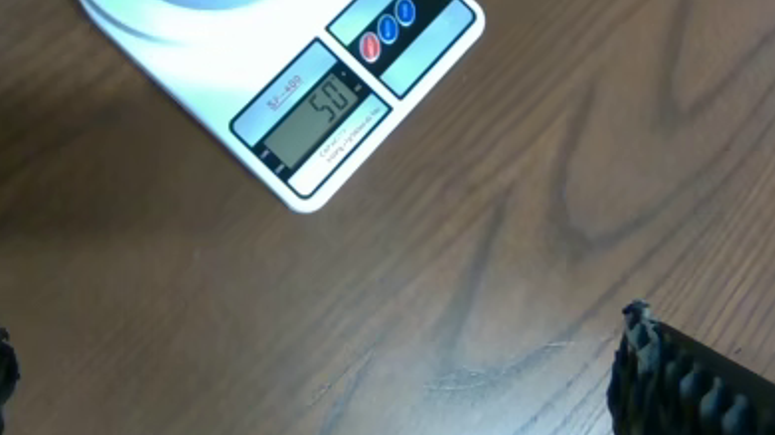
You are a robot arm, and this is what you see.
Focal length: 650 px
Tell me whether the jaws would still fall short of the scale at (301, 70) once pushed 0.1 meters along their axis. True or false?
true
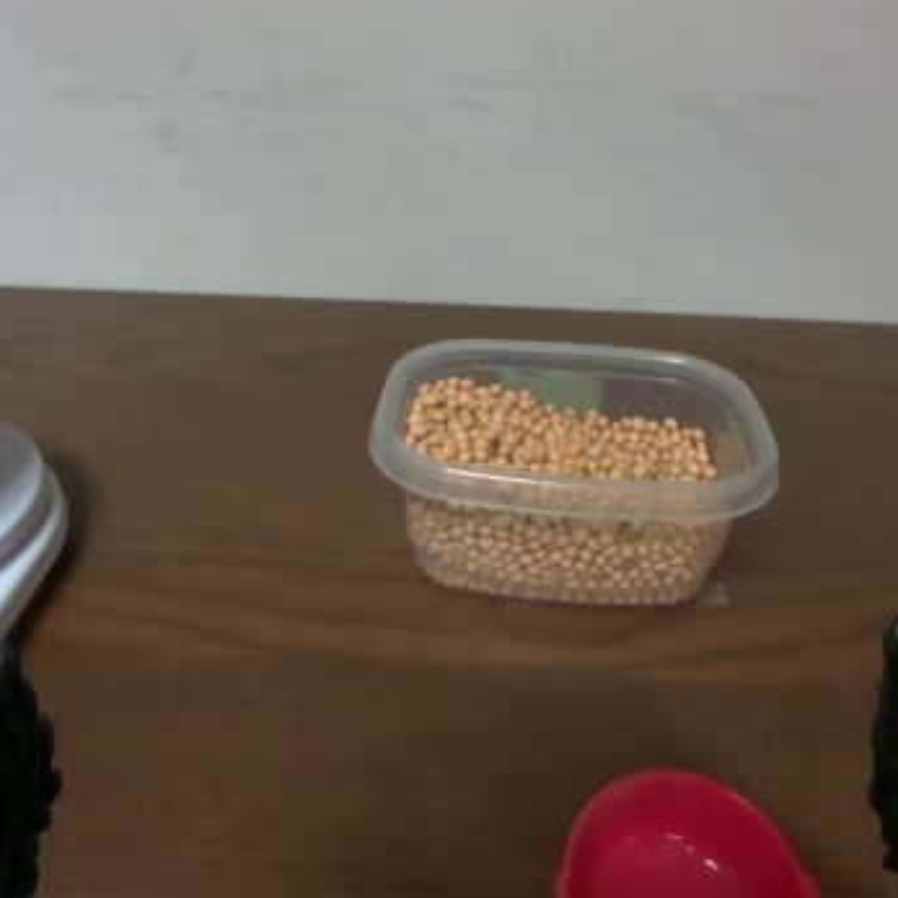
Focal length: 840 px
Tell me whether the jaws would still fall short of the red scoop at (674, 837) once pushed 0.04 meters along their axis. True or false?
true
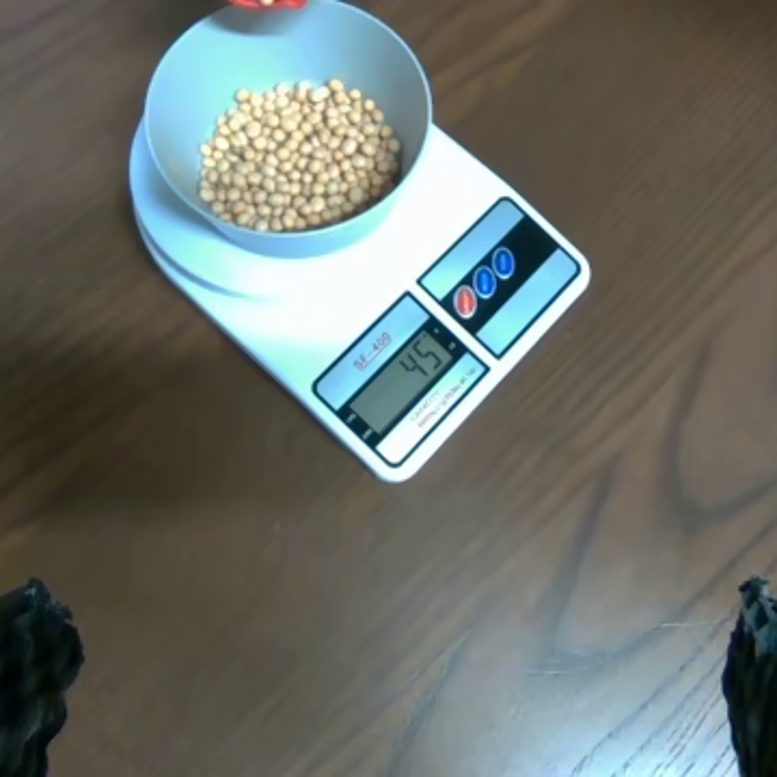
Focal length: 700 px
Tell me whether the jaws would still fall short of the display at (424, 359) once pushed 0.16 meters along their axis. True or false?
true
